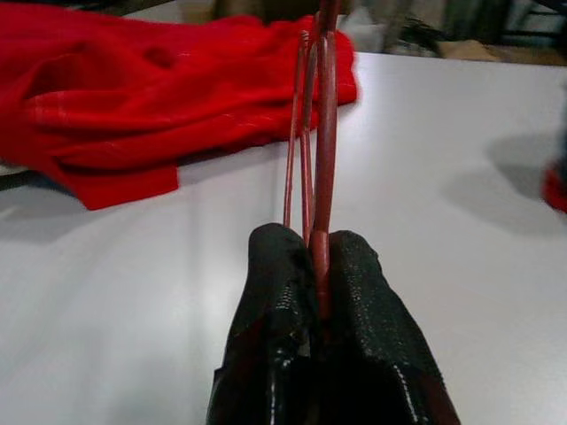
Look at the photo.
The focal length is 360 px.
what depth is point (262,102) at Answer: That's 351 mm.
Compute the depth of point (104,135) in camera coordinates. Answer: Roughly 272 mm.
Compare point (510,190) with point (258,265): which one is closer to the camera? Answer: Point (258,265).
